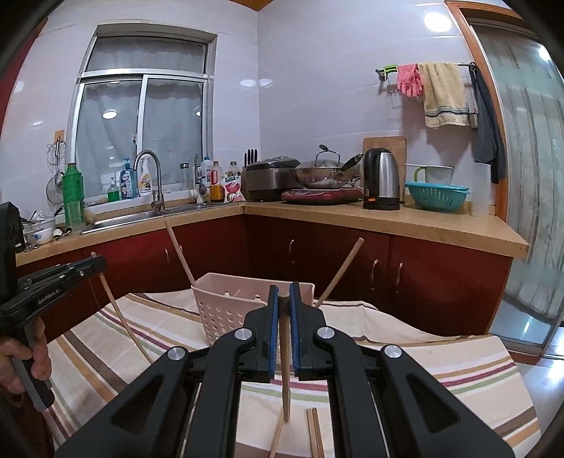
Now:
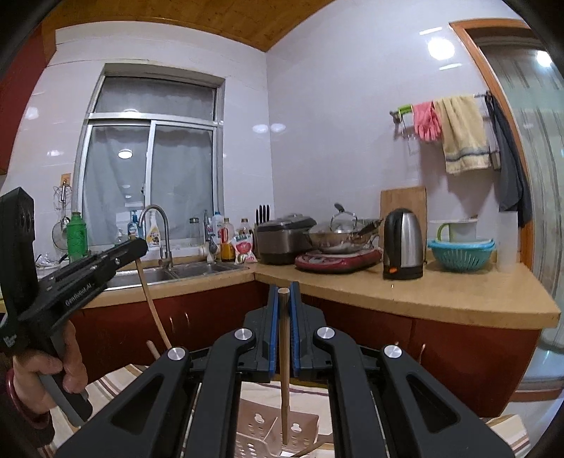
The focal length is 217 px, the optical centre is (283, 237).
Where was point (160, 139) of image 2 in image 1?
[151, 92]
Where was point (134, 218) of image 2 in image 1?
[126, 166]
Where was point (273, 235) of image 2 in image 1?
[261, 173]
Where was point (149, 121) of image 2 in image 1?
[141, 75]
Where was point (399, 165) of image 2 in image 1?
[381, 116]
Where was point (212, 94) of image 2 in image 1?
[202, 49]
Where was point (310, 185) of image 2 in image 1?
[296, 132]
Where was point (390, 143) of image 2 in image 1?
[374, 97]
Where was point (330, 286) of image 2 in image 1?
[314, 210]
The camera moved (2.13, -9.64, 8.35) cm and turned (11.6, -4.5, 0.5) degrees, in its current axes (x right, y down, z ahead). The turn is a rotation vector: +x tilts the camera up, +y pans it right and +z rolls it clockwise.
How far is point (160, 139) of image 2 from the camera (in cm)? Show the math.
Same point in image 1: (151, 92)
Lens distortion: too large to triangulate
Estimated depth ~ 133.4 cm
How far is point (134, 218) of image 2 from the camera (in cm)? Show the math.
Same point in image 1: (126, 166)
Lens distortion: too large to triangulate
Estimated depth ~ 111.5 cm
